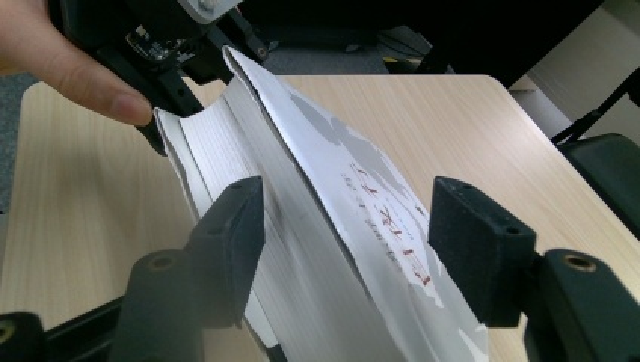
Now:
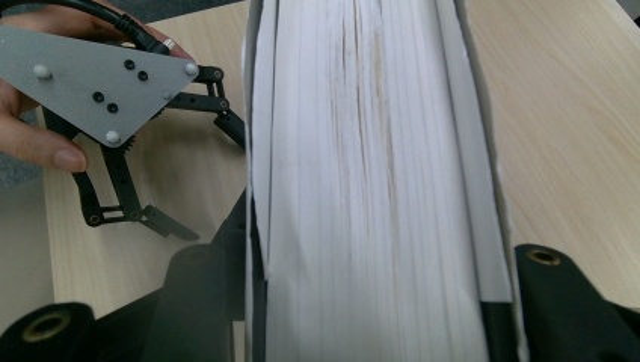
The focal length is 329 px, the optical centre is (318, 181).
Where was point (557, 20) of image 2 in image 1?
[508, 137]
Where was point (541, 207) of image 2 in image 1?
hidden
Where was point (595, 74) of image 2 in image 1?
[541, 182]
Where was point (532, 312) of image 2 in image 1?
on the gripper
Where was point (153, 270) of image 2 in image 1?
hidden
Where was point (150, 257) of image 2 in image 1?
hidden
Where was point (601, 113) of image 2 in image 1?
[551, 213]
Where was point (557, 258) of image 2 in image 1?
on the gripper
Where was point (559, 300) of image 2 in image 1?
on the gripper
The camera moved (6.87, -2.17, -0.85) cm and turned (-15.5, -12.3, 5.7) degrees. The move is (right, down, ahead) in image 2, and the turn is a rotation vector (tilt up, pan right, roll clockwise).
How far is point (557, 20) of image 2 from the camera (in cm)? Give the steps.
Same point in image 1: (508, 137)
Lens distortion: small
Corrected for the turn = (508, 137) rotated by (15.5, 12.3, -5.7) degrees = (632, -6)
Shift in x = 632 - 557 = 75 px
Pixels from centre = 632 - 318 = 314 px
Depth = (focal length × move right - pixels from centre × move ahead) / shift = (329 × 6.87 - 314 × (-0.85)) / 75 = (2260.23 - (-266.9)) / 75 = 2527.13 / 75 = 33.7 cm
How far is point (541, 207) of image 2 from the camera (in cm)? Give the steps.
Same point in image 1: hidden, so can't triangulate
Depth by eye ≈ 27.3 cm
